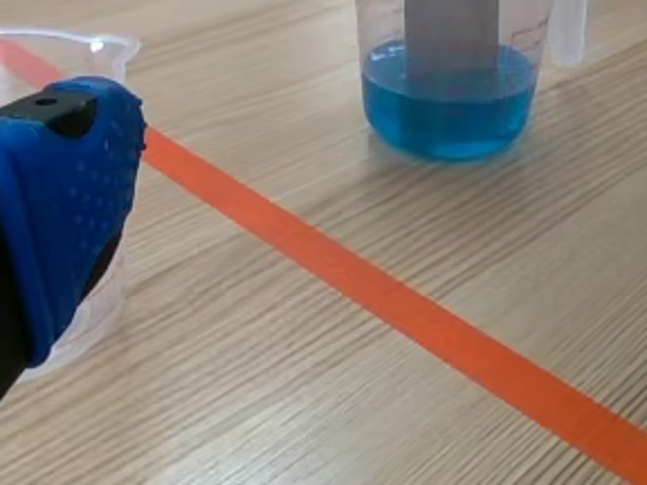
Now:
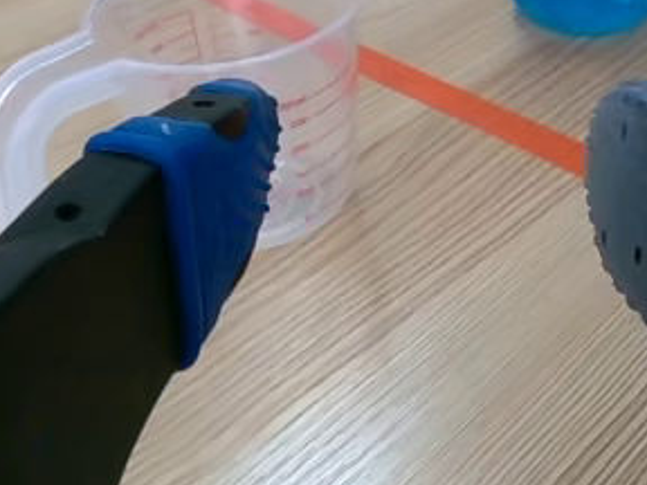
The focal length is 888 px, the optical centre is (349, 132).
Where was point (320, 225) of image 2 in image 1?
[69, 363]
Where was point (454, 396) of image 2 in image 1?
out of view
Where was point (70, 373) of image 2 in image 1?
on the gripper
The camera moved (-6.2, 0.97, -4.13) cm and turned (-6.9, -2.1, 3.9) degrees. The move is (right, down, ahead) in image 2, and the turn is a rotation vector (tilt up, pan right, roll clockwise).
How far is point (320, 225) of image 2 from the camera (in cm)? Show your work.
In image 1: (69, 363)
Lens distortion: small
Corrected for the turn = (69, 363) rotated by (6.9, 2.1, -3.9) degrees = (123, 267)
Disparity in x = 123 - 320 = -197 px
Pixels from centre = 123 - 349 = -226 px
Depth = (focal length × move right - pixels from centre × move ahead) / disparity = (888 × (-6.2) - (-226) × (-4.13)) / (-197) = (-5505.6 - 933.38) / (-197) = -6438.98 / (-197) = 32.7 cm
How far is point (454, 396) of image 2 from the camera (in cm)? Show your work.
In image 1: out of view, so can't triangulate
Depth ≈ 26.1 cm
